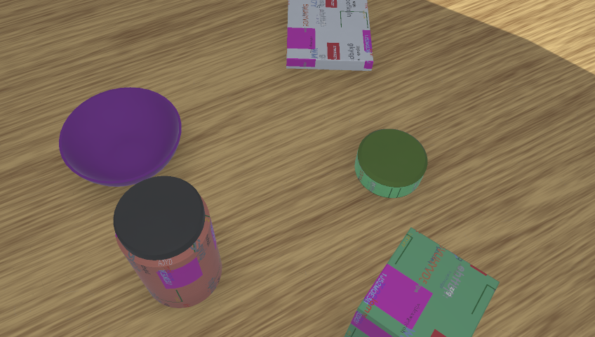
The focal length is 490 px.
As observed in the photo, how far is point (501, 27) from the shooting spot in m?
0.772

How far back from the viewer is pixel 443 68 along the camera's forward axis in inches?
28.32

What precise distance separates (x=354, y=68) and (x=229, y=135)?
209 millimetres

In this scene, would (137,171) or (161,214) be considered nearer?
(161,214)

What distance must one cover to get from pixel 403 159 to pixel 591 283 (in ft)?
0.816

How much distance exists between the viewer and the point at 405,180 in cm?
57.2

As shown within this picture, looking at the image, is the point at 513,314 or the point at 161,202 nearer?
the point at 161,202

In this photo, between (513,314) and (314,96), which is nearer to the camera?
(513,314)

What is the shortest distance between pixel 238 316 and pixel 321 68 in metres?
0.368

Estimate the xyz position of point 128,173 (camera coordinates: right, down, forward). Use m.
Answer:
(-0.206, 0.006, 0.599)

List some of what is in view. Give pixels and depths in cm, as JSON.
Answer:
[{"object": "bowl", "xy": [121, 136], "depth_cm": 62.8}, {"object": "box", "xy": [329, 35], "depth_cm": 71.8}, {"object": "jar", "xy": [169, 240], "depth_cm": 40.5}, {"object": "can", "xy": [390, 163], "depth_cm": 58.4}]

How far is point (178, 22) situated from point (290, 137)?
10.80 inches

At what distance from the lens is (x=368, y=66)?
2.304 ft

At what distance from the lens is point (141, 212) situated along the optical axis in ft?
1.372

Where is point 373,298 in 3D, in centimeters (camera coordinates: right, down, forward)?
(5.0, 8.5, 32.1)

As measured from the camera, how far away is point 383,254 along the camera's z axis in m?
0.559

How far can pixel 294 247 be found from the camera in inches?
22.02

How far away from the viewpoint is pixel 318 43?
0.708m
